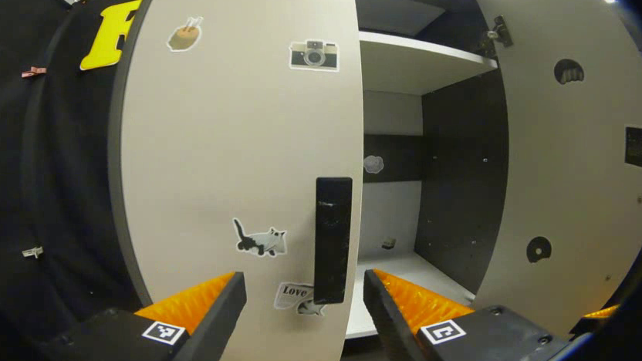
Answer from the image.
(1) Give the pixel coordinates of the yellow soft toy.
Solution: This image doesn't seem to have a yellow soft toy in it.
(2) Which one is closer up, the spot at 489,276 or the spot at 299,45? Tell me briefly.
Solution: That would be the spot at 299,45.
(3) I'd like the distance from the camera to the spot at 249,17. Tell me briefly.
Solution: 0.200 m.
